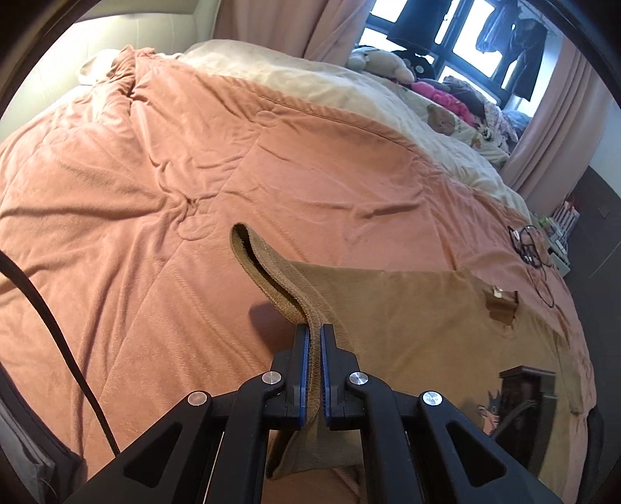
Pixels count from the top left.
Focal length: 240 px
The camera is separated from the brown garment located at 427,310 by 27 cm.
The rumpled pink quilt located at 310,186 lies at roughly 38 cm from the camera.
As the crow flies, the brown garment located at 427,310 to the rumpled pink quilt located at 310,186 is 26 cm.
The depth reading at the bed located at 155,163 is 29 cm.
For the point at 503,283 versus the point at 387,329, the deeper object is the point at 503,283.
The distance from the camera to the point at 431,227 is 41 cm.
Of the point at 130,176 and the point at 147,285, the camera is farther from the point at 130,176.
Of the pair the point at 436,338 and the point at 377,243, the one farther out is the point at 377,243.
